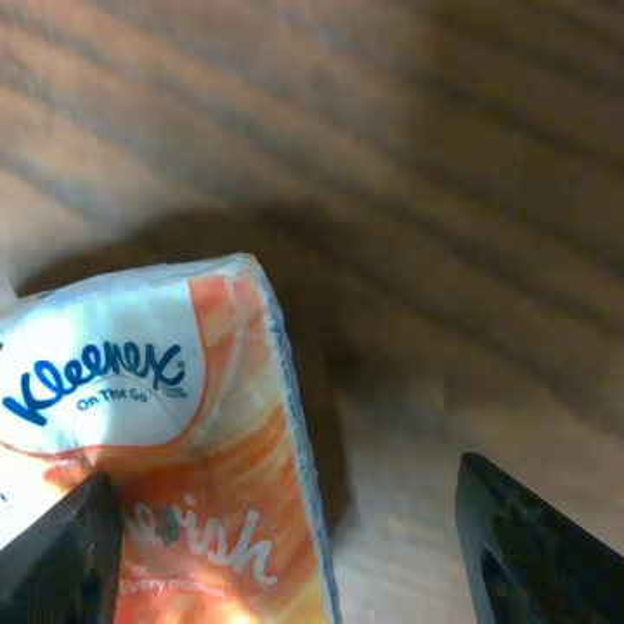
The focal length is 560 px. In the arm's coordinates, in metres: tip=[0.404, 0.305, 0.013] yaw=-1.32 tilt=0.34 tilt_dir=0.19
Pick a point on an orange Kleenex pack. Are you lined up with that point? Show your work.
Orange Kleenex pack: pixel (141, 399)
Where the gripper would land: (271, 515)
Offset right in the picture ≈ -0.020 m
Offset up in the picture ≈ 0.021 m
Picture right, in the arm's axes = (cos(yaw), sin(yaw)) = (cos(-1.32), sin(-1.32)) = (0.248, -0.969)
Picture up, in the arm's axes = (-sin(yaw), cos(yaw)) = (0.969, 0.248)
Move = offset right * picture right + offset up * picture up = -0.020 * (0.248, -0.969) + 0.021 * (0.969, 0.248) = (0.015, 0.025) m
Goal = tip + move = (0.404, 0.305) + (0.015, 0.025) = (0.419, 0.330) m
Distance to move = sqrt(0.015^2 + 0.025^2) = 0.029 m
Lined up (within 0.02 m)? 0.029 >= 0.02, so no
